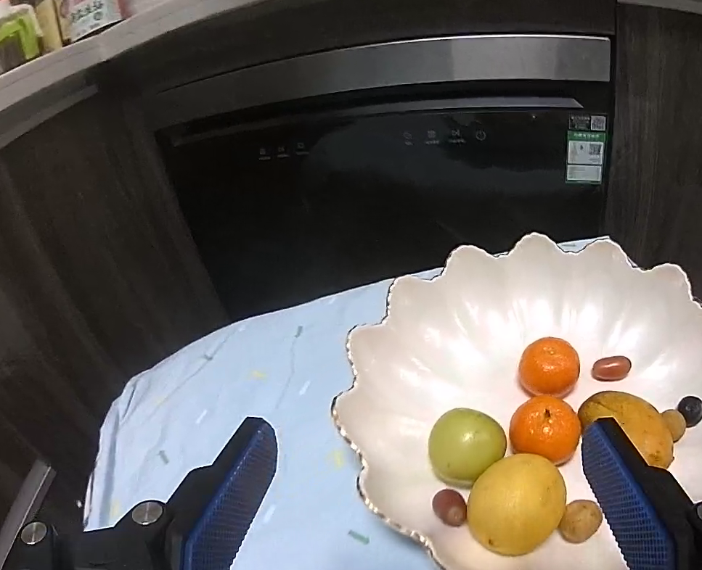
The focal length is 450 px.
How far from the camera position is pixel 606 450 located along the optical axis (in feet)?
0.288

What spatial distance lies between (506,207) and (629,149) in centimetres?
16.5

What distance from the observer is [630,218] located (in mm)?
462

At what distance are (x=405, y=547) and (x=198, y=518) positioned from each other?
21.3 cm

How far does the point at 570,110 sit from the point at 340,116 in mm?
257

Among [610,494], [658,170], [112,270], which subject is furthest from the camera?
[112,270]

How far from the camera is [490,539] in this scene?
197 millimetres

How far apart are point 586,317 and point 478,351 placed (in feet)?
0.313

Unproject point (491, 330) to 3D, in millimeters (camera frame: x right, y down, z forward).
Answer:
(112, 36, 343)

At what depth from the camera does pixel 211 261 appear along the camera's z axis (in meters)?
0.701

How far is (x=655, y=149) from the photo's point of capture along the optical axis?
40.0cm

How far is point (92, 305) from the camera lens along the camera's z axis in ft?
1.746

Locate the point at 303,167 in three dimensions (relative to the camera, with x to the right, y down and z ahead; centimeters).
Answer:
(-6.3, -14.7, 55.0)

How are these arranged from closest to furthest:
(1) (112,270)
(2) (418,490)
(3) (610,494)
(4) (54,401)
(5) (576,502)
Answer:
(3) (610,494)
(5) (576,502)
(2) (418,490)
(4) (54,401)
(1) (112,270)

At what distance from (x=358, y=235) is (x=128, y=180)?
13.83 inches

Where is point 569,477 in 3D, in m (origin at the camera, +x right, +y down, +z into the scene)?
(0.136, 0.124, 0.242)

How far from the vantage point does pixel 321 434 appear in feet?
1.066

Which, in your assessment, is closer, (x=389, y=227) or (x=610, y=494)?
(x=610, y=494)

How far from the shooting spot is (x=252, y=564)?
0.248 meters

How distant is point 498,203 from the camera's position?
50.7 centimetres

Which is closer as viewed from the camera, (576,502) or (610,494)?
(610,494)

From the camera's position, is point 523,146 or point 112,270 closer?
point 523,146

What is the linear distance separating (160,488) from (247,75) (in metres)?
0.443
